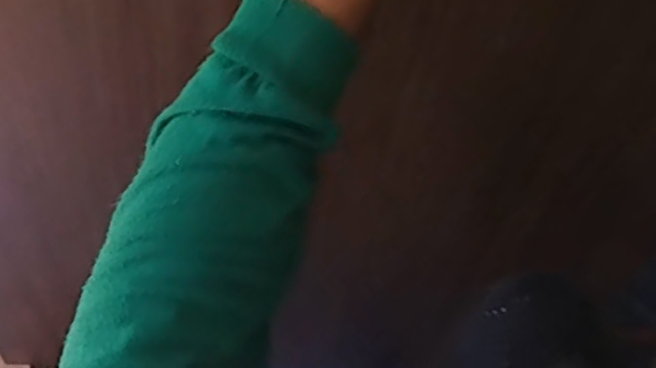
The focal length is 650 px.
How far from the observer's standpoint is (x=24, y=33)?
0.491 m

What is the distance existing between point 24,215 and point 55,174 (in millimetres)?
76

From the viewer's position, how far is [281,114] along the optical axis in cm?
28.7

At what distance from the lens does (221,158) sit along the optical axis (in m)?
0.286

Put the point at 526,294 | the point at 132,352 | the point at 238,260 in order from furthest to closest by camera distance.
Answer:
the point at 526,294
the point at 238,260
the point at 132,352

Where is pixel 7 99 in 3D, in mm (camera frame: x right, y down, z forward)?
(-263, -69, 535)

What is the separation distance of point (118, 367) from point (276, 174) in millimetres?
106

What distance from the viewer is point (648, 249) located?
107.7cm

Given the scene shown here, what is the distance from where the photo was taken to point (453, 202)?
27.68 inches

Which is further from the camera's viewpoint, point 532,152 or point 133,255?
point 532,152

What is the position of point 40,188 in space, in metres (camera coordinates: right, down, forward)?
(-0.277, 0.004, 0.625)

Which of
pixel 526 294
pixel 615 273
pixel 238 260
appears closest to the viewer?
pixel 238 260

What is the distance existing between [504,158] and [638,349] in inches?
25.49

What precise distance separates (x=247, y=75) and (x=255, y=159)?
1.45 inches

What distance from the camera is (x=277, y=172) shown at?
0.295 meters

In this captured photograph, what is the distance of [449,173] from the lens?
668 mm

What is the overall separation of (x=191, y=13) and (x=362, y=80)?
6.06 inches

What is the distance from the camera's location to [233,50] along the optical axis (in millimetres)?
292

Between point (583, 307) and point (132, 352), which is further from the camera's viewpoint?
point (583, 307)

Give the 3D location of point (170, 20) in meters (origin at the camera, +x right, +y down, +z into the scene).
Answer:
(-0.117, -0.121, 0.488)

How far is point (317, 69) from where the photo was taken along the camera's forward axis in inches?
11.53

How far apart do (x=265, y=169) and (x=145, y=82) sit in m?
0.274

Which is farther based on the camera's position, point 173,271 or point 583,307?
point 583,307
